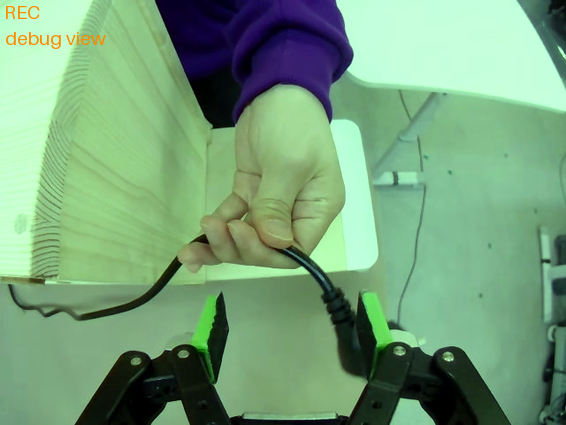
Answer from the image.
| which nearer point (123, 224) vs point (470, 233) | point (123, 224) |
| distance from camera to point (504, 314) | 1.28 meters |
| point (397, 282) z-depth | 1.32 meters |
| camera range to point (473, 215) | 1.38 meters |
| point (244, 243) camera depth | 0.17 meters |
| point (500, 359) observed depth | 1.23 meters |
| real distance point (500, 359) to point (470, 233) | 0.67 meters |
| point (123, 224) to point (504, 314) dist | 1.70 meters |
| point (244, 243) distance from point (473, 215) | 1.54 meters |
